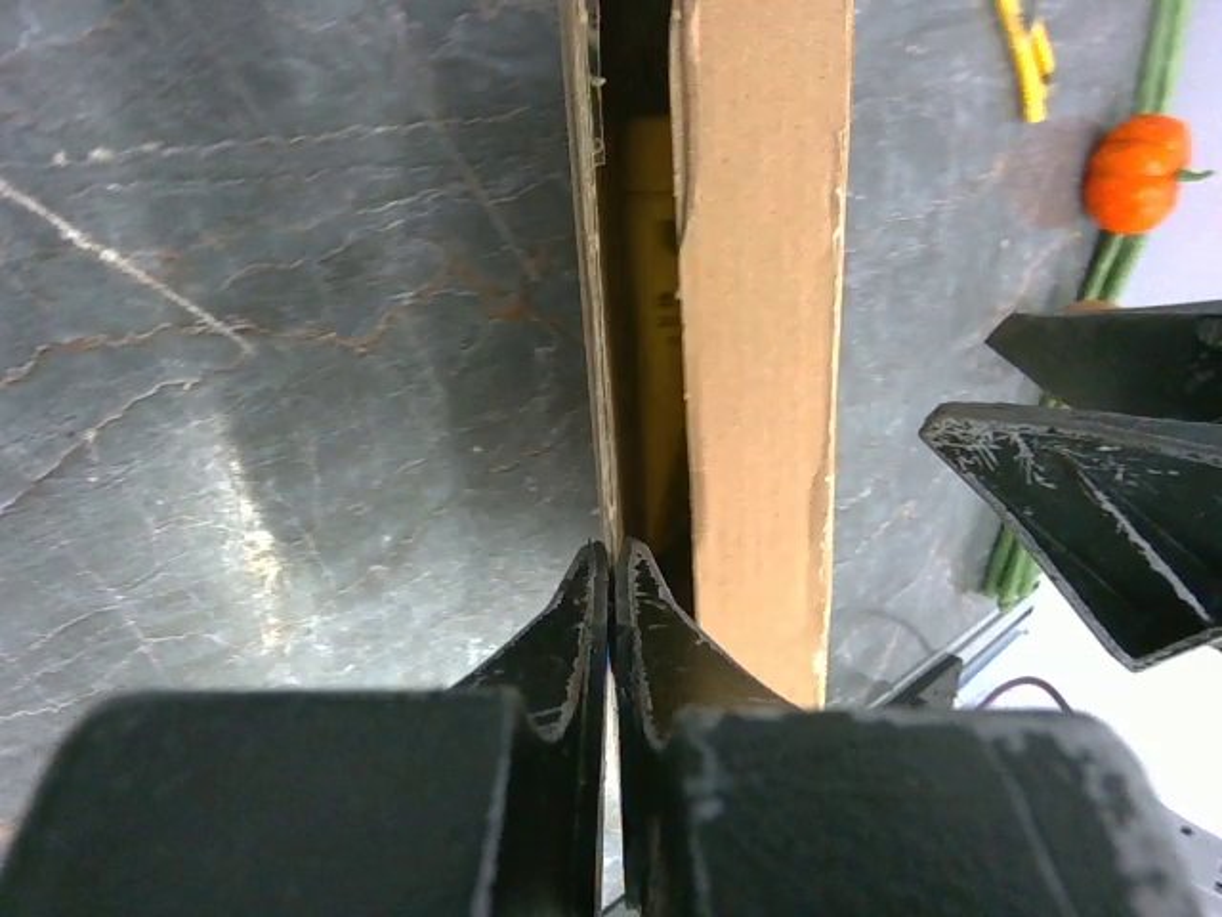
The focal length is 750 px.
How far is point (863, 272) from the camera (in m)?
0.372
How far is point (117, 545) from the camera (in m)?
0.175
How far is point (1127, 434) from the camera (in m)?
0.175
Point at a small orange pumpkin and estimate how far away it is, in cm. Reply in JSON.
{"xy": [1138, 163], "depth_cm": 51.9}
